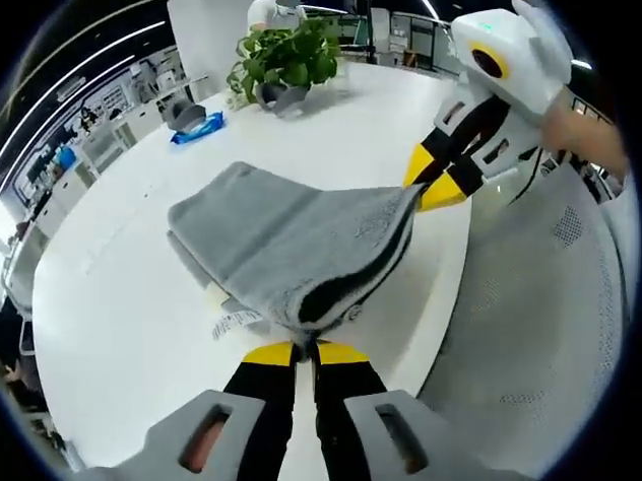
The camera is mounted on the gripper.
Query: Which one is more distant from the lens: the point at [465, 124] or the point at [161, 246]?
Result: point at [161, 246]
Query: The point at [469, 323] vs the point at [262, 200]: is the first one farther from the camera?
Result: No
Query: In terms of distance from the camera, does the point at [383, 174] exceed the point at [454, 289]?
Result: Yes
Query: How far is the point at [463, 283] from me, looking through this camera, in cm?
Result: 22.3
